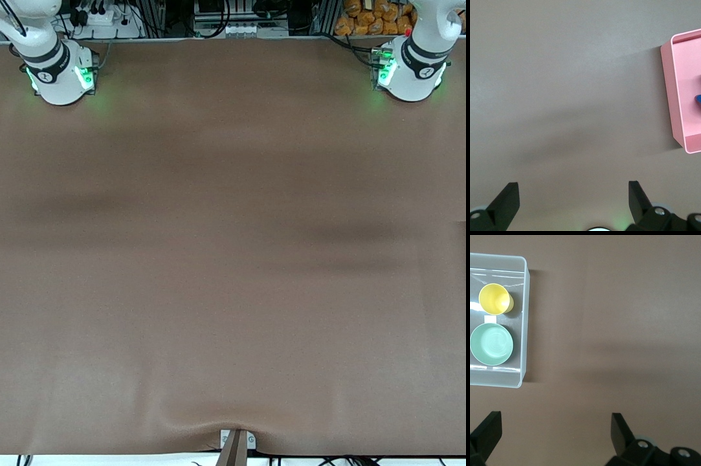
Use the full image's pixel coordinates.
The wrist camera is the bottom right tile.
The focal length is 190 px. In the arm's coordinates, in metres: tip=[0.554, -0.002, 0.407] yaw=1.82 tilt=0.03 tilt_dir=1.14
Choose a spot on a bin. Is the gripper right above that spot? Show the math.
Bin: pixel (524, 321)
Going straight down, the gripper lands at: (561, 358)
Error right in the image ≈ -0.094 m
Error up in the image ≈ 0.110 m
Image right, in the arm's axes = (cos(yaw), sin(yaw)) = (cos(1.82), sin(1.82)) = (-0.247, 0.969)
Image up, in the arm's axes = (-sin(yaw), cos(yaw)) = (-0.969, -0.247)
Move = error right × image right + error up × image up = -0.094 × (-0.247, 0.969) + 0.110 × (-0.969, -0.247) = (-0.083, -0.118) m
Goal = tip + move = (0.554, -0.002) + (-0.083, -0.118) = (0.471, -0.120) m
Length of the move = √((-0.083)² + (-0.118)²) = 0.144 m
Lined up (within 0.02 m)? 0.144 ≥ 0.02, so no
